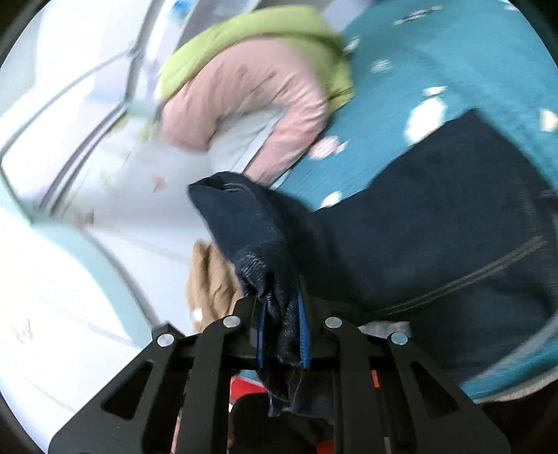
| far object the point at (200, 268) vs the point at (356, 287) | The point at (200, 268) |
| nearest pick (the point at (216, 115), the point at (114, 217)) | The point at (216, 115) |
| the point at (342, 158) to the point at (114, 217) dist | 32 in |
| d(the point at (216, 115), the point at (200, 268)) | 14 in |
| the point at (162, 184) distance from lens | 34 in |
